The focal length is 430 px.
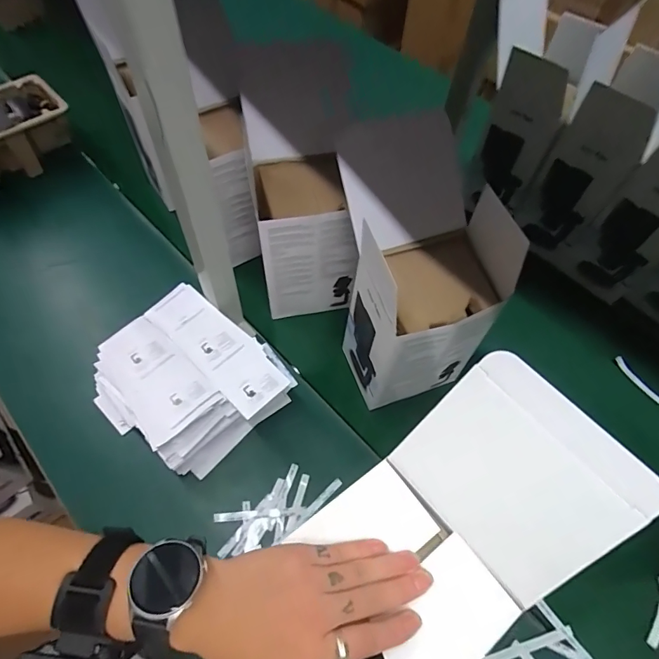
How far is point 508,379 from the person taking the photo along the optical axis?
32.5cm

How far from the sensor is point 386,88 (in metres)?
1.452

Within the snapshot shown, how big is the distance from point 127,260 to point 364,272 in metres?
0.563

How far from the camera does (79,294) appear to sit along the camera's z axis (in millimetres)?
818

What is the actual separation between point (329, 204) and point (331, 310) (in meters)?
0.189

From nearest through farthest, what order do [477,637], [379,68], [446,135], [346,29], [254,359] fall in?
[477,637] < [446,135] < [254,359] < [346,29] < [379,68]

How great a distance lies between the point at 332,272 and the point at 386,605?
438mm

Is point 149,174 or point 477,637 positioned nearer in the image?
point 477,637

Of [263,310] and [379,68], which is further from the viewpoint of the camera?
[379,68]

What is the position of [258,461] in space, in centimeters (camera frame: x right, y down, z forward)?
(-9.8, 18.3, 59.6)

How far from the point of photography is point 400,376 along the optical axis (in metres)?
0.564

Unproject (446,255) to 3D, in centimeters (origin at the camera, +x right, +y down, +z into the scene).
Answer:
(14.0, -8.8, 51.3)

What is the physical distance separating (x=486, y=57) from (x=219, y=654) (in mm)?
830

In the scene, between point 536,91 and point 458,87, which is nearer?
point 536,91

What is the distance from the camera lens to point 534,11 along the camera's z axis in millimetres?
687

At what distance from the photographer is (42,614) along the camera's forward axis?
28.7cm

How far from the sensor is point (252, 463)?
59.4cm

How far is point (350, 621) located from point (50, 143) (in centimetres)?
102.3

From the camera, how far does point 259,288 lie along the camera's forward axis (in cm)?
68.3

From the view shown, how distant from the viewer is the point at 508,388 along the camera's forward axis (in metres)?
0.327

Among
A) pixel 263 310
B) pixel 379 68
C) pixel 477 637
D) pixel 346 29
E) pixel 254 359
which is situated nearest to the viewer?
pixel 477 637

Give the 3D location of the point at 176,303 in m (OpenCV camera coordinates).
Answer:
(-0.227, -0.038, 0.640)

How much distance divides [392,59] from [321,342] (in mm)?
1098
